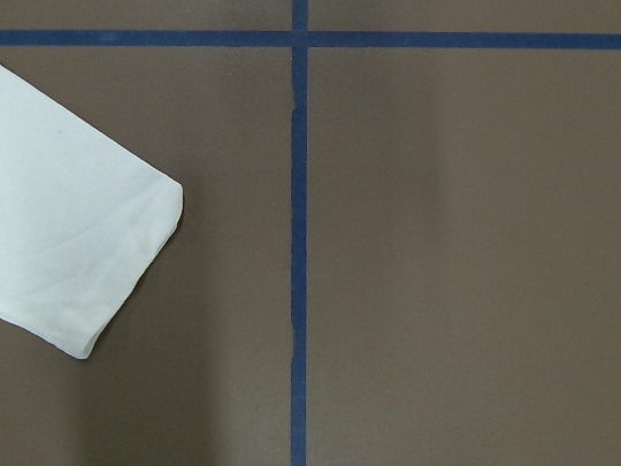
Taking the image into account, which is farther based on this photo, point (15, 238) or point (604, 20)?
point (604, 20)

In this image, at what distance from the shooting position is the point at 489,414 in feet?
1.106

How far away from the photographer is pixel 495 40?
343 mm

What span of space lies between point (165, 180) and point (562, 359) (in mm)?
275

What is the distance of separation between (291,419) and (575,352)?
185mm

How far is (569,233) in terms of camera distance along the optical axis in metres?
0.342

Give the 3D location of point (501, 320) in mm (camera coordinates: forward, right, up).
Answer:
(339, 121, -55)

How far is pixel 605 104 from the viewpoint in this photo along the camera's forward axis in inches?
13.59

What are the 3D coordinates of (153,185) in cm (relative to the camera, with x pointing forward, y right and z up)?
(32.9, -9.8, 2.9)

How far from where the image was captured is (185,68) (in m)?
0.334

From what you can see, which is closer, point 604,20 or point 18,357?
point 18,357

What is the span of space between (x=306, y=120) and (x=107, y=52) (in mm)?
131

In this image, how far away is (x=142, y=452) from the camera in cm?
32.6

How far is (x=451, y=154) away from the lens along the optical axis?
34.0 centimetres

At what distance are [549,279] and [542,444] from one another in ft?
0.346

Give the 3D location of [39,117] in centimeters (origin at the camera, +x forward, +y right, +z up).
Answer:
(32.8, -16.9, 7.2)

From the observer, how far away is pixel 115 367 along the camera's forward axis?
32.7 cm

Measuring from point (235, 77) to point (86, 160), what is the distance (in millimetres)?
106

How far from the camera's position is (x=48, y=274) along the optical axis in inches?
12.79

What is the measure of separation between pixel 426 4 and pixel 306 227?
0.160 m
